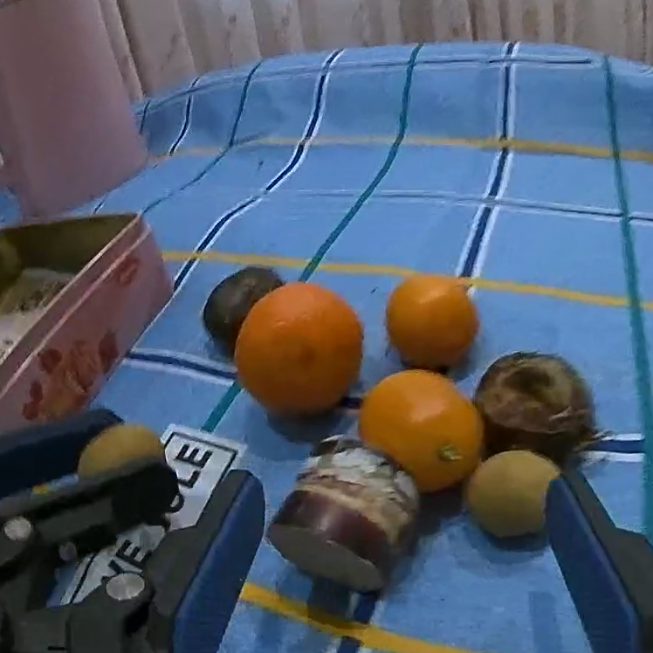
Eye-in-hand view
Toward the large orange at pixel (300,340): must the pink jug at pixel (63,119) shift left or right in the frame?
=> right
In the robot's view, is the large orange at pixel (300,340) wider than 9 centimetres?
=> nope
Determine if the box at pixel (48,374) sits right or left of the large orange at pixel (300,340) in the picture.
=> left
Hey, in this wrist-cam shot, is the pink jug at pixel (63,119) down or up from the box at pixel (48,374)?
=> up
